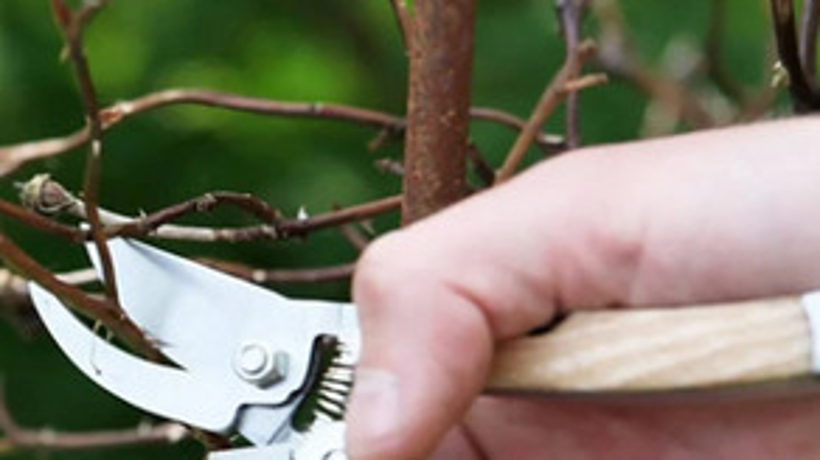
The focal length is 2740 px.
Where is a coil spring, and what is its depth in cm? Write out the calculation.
Position in the image: (335, 382)
Endpoints: (329, 419), (344, 343)
Apparent size = sqrt((344 - 329)^2 + (419 - 343)^2) = 77 px
True size: about 1.3 cm
Depth = focal length * true size / apparent size = 2740 * 1.3 / 77 = 46.3 cm
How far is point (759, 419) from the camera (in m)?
0.467
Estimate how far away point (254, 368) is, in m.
0.453
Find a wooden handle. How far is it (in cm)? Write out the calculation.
Position in the image: (661, 352)
Endpoints: (495, 366), (810, 337)
Apparent size = sqrt((810 - 495)^2 + (366 - 337)^2) = 316 px
True size: about 4.9 cm
Depth = focal length * true size / apparent size = 2740 * 4.9 / 316 = 42.5 cm
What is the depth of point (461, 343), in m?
0.426
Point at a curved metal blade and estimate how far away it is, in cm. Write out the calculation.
Position in the image: (206, 307)
Endpoints: (94, 265), (338, 329)
Apparent size = sqrt((338 - 94)^2 + (329 - 265)^2) = 252 px
True size: about 4.3 cm
Depth = focal length * true size / apparent size = 2740 * 4.3 / 252 = 46.8 cm
